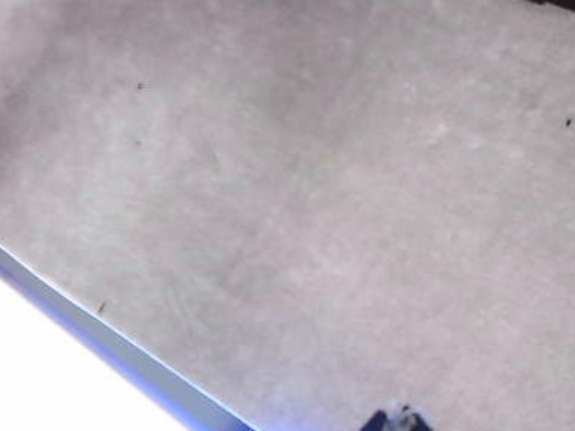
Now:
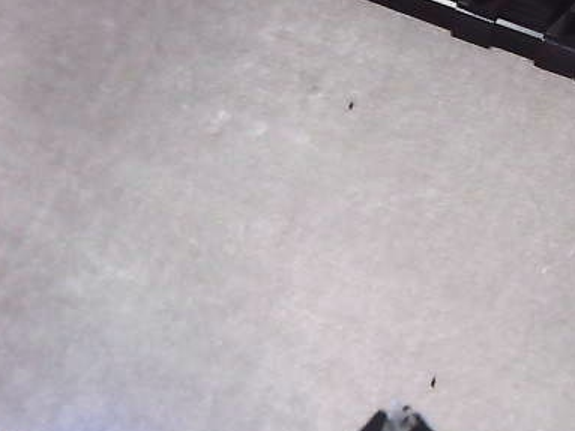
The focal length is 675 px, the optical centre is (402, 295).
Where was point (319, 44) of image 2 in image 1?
[541, 62]
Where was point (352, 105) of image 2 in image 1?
[569, 122]
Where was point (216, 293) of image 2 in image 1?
[420, 296]
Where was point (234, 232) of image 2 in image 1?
[442, 239]
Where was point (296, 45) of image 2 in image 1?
[519, 63]
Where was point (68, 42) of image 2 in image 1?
[311, 59]
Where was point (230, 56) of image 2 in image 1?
[454, 73]
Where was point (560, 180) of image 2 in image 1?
out of view
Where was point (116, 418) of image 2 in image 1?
[319, 401]
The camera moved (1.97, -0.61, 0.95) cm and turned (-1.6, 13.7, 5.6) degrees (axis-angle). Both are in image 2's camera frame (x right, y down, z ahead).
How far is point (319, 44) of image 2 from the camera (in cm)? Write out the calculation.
Match in image 1: (541, 62)
Lens distortion: small
Corrected for the turn = (541, 62) rotated by (1.6, -13.7, -5.6) degrees = (354, 40)
Disparity in x = 354 − 319 = 35 px
Pixels from centre = 354 − 402 = -48 px
Depth = (focal length × move right − pixels from centre × move ahead) ÷ disparity = (675 × 1.97 − (-48) × 0.95) ÷ 35 = (1329.75 − (-45.6)) ÷ 35 = 1375.35 ÷ 35 = 39.3 cm
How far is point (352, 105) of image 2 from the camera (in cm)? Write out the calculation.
Match in image 1: (569, 122)
Lens distortion: small
Corrected for the turn = (569, 122) rotated by (1.6, -13.7, -5.6) degrees = (387, 99)
Disparity in x = 387 − 352 = 35 px
Pixels from centre = 387 − 402 = -15 px
Depth = (focal length × move right − pixels from centre × move ahead) ÷ disparity = (675 × 1.97 − (-15) × 0.95) ÷ 35 = (1329.75 − (-14.25)) ÷ 35 = 1344 ÷ 35 = 38.4 cm
